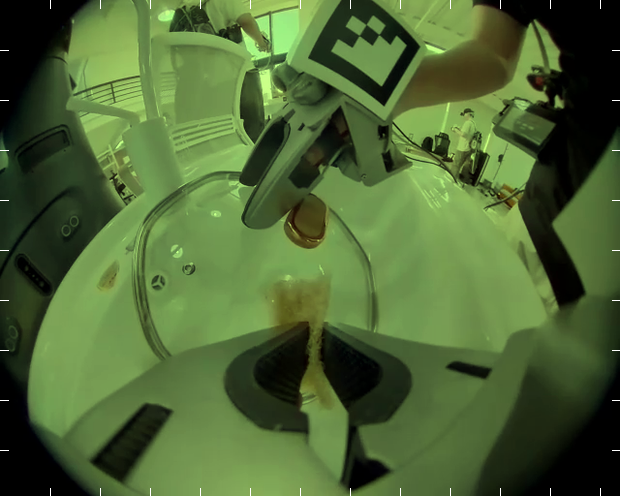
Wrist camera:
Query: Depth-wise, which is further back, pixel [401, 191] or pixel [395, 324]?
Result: Pixel [401, 191].
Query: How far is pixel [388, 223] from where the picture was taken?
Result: About 242 mm.
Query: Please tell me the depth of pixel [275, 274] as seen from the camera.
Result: About 269 mm.
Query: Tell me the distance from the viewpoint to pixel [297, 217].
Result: About 117 mm.
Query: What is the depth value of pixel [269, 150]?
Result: About 149 mm.
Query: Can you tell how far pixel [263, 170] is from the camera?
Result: About 167 mm.
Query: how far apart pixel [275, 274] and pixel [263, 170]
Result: About 182 mm.
